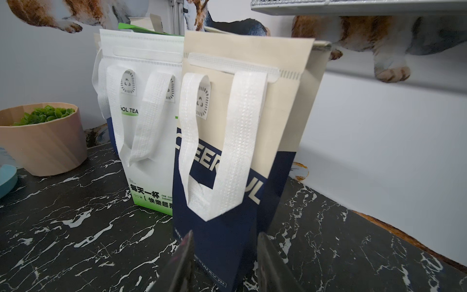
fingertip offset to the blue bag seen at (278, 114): 35 millimeters right; 57 millimeters up; 51 millimeters forward.
